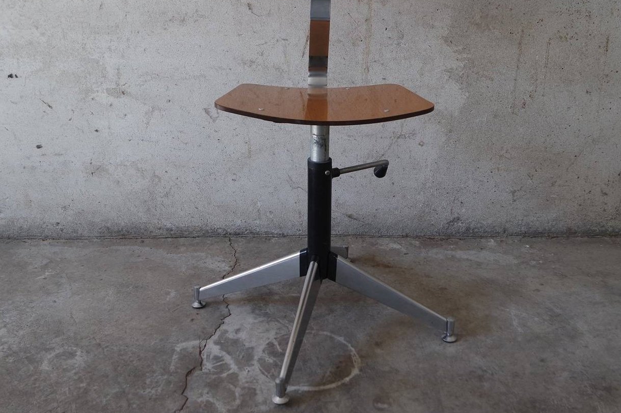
<question>Need the wooden seat near <325, 104>'s length.
A) 0.6 metres B) 0.4 metres</question>
<answer>B</answer>
<question>What is the distance between the camera and the wooden seat near <325, 104>?
A) 0.6 metres B) 1.3 metres</question>
<answer>B</answer>
<question>Can you tell how far the height adjustment lever is from the camera?
A) 0.7 metres B) 1.4 metres</question>
<answer>B</answer>
